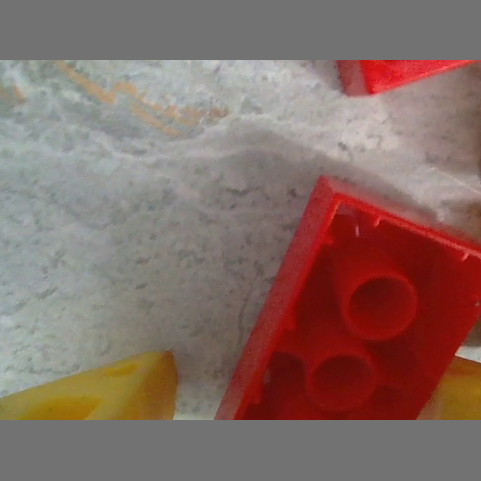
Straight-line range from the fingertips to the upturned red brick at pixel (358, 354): 3 cm.
